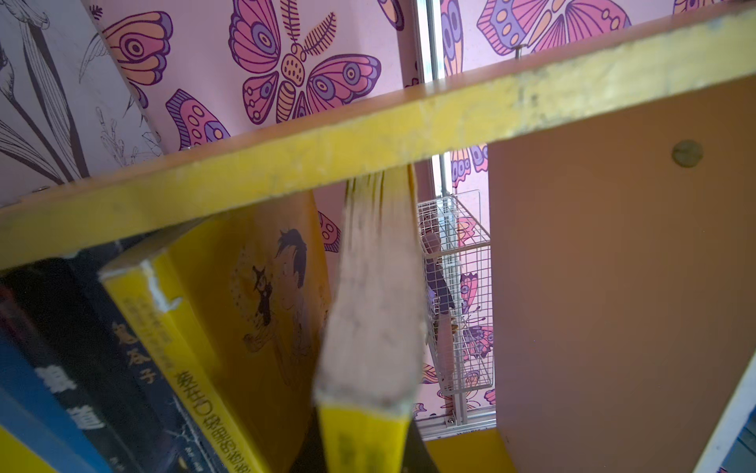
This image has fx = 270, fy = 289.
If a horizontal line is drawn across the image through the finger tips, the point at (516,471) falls below it.
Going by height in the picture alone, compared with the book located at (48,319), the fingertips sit lower.
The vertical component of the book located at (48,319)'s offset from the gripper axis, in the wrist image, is 0.025m up.
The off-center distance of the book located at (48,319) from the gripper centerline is 0.102m to the left.
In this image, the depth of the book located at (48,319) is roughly 0.086m.
